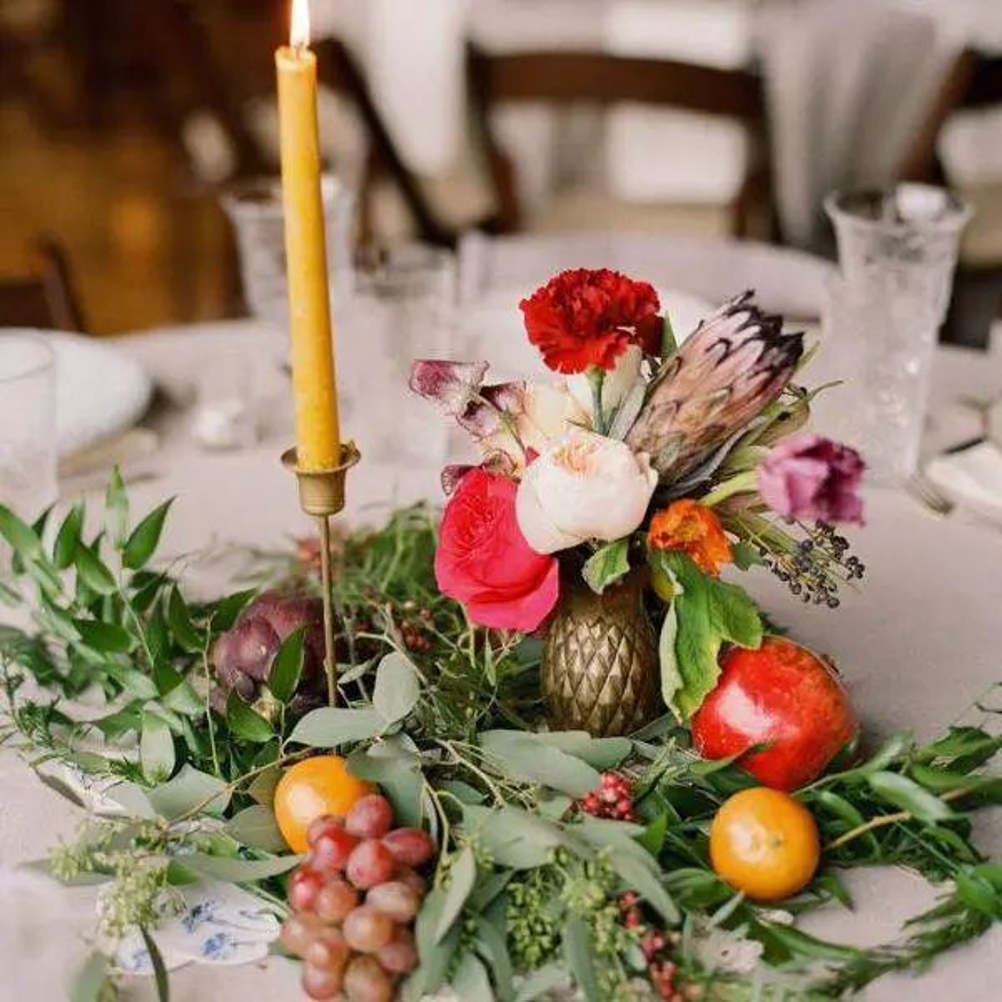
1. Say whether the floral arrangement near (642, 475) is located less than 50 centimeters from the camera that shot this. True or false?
False
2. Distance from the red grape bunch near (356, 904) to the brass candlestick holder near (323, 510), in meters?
0.206
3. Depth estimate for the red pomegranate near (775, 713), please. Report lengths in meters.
1.182
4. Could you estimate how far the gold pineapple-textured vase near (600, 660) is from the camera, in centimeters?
121.7
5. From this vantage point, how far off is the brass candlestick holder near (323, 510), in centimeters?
115.4
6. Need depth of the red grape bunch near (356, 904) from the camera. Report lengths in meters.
1.081
